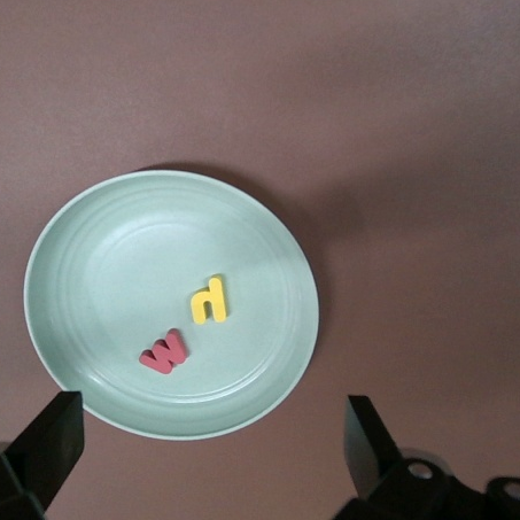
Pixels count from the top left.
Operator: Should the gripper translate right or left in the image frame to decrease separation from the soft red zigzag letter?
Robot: left
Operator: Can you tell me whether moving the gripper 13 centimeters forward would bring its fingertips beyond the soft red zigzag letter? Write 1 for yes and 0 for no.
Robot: 0
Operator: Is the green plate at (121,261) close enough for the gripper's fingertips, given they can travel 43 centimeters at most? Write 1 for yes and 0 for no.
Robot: 1
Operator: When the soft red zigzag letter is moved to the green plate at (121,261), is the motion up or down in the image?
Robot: up
